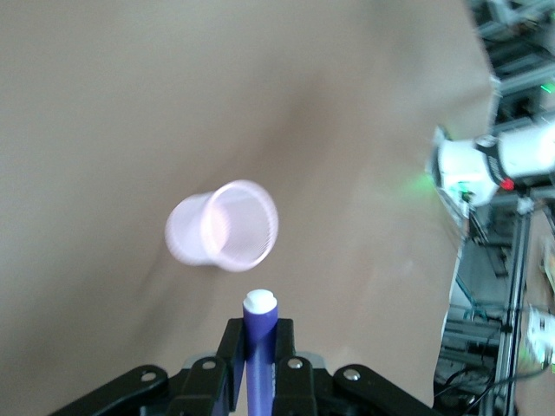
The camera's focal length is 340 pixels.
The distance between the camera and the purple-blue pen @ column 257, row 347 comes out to 15.0 cm.
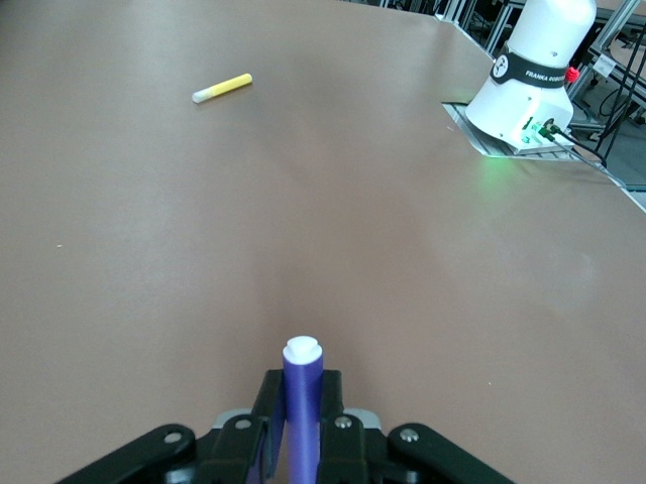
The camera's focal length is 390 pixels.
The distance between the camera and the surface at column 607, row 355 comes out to 46.6 cm.
